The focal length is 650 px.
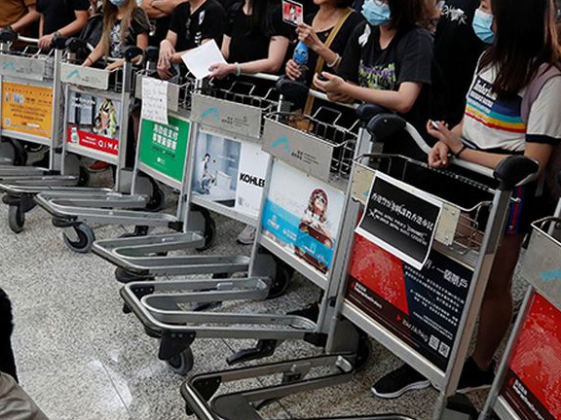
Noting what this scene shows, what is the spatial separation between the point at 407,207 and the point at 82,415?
5.03 feet

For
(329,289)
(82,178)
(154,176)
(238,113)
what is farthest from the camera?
(82,178)

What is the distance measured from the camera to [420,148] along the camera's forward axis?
2571 millimetres

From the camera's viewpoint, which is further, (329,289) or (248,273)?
(248,273)

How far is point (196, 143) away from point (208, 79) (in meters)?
0.50

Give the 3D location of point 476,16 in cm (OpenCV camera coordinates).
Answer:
(71, -70, 248)

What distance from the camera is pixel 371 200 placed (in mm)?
2328

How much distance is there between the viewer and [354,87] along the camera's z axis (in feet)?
9.20

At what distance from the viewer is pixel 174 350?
2660 mm

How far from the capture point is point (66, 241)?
4.11 metres

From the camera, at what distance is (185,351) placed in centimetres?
284

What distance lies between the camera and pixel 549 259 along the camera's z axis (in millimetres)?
1635

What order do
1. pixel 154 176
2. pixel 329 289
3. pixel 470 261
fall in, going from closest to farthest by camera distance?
pixel 470 261 → pixel 329 289 → pixel 154 176

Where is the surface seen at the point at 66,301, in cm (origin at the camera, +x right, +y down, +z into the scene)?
(-117, 50, 345)

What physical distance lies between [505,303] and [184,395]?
1.27m

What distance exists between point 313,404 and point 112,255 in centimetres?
123

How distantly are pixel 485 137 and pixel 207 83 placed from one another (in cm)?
196

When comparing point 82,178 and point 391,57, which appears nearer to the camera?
point 391,57

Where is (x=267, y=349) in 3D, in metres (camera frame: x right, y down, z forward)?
(-0.06, 0.65, 2.98)

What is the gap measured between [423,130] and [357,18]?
30.1 inches

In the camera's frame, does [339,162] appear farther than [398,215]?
Yes

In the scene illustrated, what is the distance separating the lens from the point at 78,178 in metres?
4.76

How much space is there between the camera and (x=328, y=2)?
3516 mm
